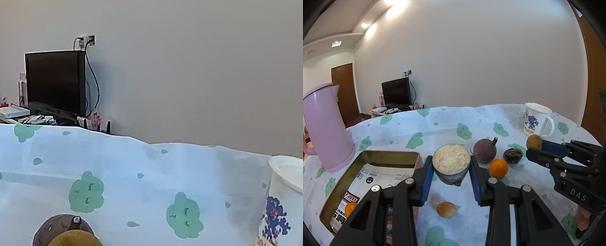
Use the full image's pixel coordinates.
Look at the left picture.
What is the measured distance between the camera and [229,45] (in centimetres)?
123.8

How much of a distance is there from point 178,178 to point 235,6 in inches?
43.37

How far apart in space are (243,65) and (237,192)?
98.9cm

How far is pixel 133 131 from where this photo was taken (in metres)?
1.677

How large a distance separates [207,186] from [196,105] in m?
1.072

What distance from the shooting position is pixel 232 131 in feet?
4.174

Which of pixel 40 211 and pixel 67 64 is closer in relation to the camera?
pixel 40 211

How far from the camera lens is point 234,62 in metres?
1.232

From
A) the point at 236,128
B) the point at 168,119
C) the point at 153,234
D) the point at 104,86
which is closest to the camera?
the point at 153,234

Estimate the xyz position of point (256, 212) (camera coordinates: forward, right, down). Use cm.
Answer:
(31.6, 13.3, 9.8)

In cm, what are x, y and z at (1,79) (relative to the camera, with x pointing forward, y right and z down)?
(289.0, -164.6, -57.3)

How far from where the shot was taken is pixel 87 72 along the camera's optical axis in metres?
1.844

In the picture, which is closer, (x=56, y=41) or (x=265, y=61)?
(x=265, y=61)

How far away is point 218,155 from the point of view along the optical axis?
0.367 metres

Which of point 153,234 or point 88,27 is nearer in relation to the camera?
point 153,234

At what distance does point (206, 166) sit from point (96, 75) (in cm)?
158.4

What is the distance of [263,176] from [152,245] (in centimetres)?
18.3

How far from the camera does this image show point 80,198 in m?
0.318

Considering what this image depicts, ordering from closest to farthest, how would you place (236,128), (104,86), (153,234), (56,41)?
(153,234) < (236,128) < (104,86) < (56,41)

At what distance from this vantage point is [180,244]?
0.860 feet

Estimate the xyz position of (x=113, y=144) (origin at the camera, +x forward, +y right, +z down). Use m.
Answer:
(0.375, -0.051, 0.028)

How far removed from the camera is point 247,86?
1.206m

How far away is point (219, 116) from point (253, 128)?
0.175 m
